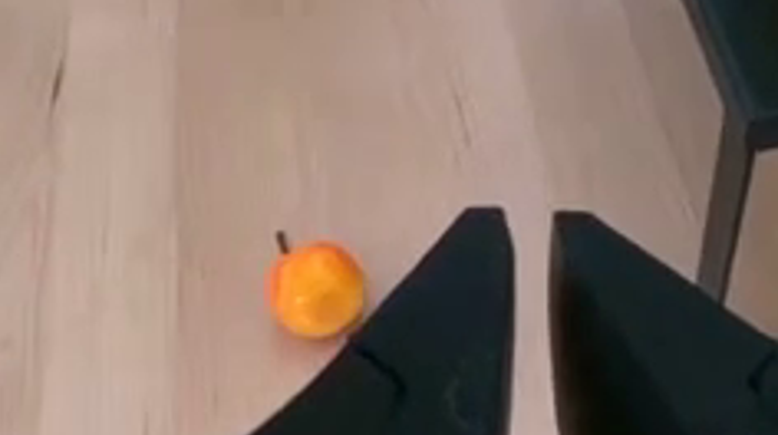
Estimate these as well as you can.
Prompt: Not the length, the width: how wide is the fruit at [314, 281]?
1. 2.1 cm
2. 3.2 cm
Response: 2. 3.2 cm

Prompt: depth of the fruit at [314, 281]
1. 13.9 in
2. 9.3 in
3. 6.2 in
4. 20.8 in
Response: 1. 13.9 in

